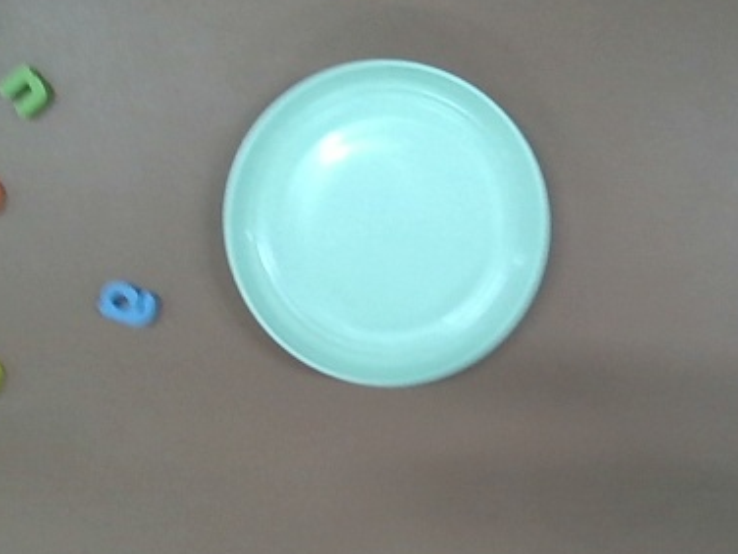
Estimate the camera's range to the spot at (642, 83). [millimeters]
485
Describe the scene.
An empty, pale green round plate sits on a plain brownish-grey surface. To its left are a small blue character and a green one, both like toy letters or numbers. Bits of an orange-red object and a yellow-green object just show at the left edge.
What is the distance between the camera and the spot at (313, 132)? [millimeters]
482
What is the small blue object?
A toy letter or number
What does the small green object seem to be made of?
Plastic or foam, by its look
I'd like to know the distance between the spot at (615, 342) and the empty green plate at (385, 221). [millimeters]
175
